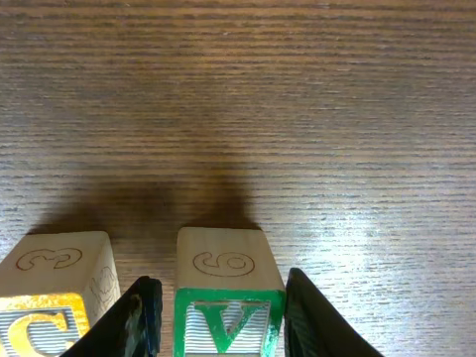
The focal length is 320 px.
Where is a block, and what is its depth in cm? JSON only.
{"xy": [229, 297], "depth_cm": 8.5}
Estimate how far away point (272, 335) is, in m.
0.089
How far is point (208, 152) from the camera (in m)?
0.100
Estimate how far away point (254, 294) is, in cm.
8.4
